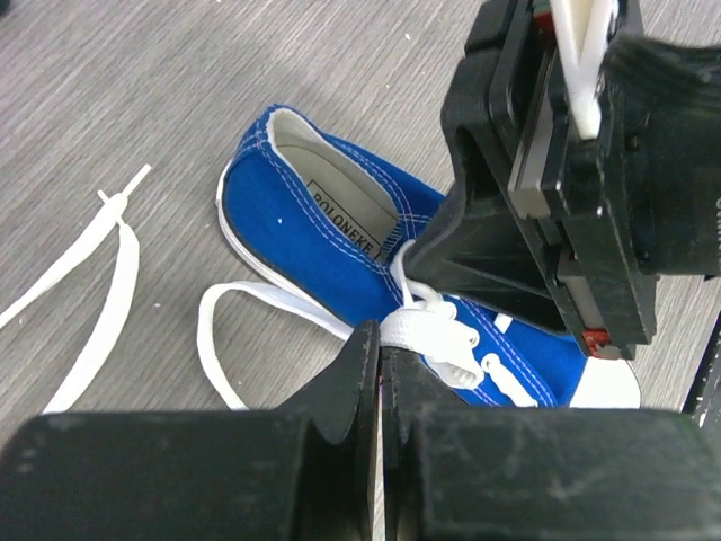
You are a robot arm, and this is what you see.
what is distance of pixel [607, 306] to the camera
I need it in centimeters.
About 12.3 cm
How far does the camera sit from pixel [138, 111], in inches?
About 9.5 in
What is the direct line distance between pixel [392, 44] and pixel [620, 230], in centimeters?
About 22.8 cm
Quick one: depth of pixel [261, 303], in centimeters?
About 24.6 cm
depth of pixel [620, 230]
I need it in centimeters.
About 10.2 cm
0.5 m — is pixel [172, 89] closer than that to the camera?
Yes
